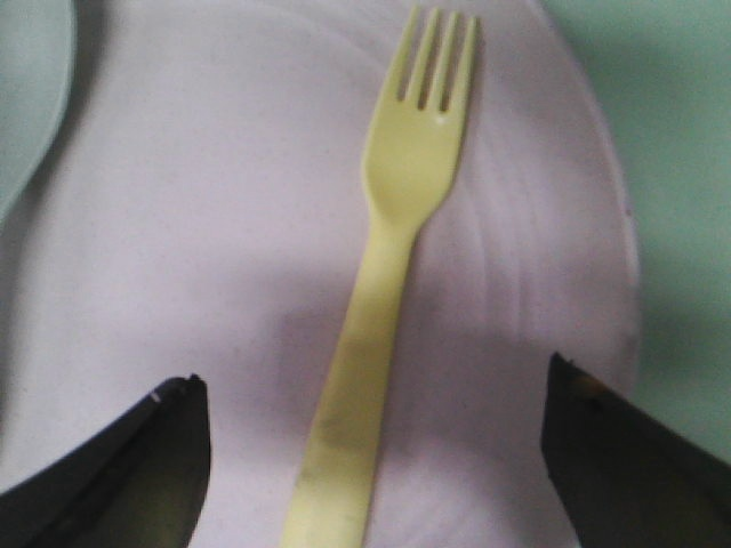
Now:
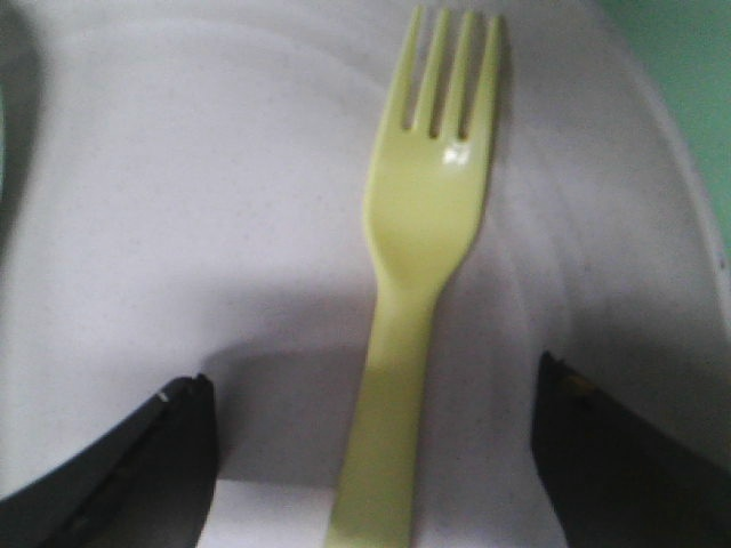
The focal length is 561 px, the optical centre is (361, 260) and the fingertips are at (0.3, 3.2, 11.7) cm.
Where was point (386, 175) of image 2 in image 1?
[384, 134]
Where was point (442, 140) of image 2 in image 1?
[428, 111]
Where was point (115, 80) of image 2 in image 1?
[168, 40]
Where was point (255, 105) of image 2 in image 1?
[281, 72]
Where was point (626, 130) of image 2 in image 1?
[564, 111]
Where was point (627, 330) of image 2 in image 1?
[560, 270]
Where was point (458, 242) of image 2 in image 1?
[436, 190]
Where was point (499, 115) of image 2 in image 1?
[472, 96]
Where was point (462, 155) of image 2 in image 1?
[442, 124]
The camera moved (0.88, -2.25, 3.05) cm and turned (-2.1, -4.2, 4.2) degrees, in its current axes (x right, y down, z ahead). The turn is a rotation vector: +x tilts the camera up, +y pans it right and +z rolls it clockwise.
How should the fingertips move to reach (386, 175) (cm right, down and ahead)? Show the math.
Same point in image 1: (384, 134)
Lens distortion: small
Without the rotation = (384, 134) rotated by (2.1, 4.2, -4.2) degrees = (416, 109)
Parallax in y = 109 - 175 = -66 px
Pixels from centre = 109 - 260 = -151 px
Depth = (focal length * move down - pixels from centre * move ahead) / parallax = (561 * (-2.25) - (-151) * 3.05) / (-66) = (-1262.25 - (-460.55)) / (-66) = -801.7 / (-66) = 12.1 cm
Right of the camera = (x - centre x) * depth / focal length = (386 - 361) * 12.1 / 561 = 0.5 cm
Down from the camera = (y - centre y) * depth / focal length = (175 - 260) * 12.1 / 561 = -1.8 cm
From the fingertips = (right, down, depth) - fingertips = (0.5, -1.8, 12.1) - (0.3, 3.2, 11.7) = (0.2, -5.0, 0.4) cm
Between the fingers? no
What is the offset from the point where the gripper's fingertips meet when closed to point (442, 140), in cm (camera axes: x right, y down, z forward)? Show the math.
Same point in image 1: (428, 111)
Lens distortion: small
Without the rotation = (428, 111) rotated by (2.1, 4.2, -4.2) degrees = (459, 81)
Parallax in y = 81 - 140 = -59 px
Pixels from centre = 81 - 260 = -179 px
Depth = (focal length * move down - pixels from centre * move ahead) / parallax = (561 * (-2.25) - (-179) * 3.05) / (-59) = (-1262.25 - (-545.95)) / (-59) = -716.3 / (-59) = 12.1 cm
Right of the camera = (x - centre x) * depth / focal length = (442 - 361) * 12.1 / 561 = 1.7 cm
Down from the camera = (y - centre y) * depth / focal length = (140 - 260) * 12.1 / 561 = -2.6 cm
From the fingertips = (right, down, depth) - fingertips = (1.7, -2.6, 12.1) - (0.3, 3.2, 11.7) = (1.4, -5.8, 0.4) cm
Between the fingers? no
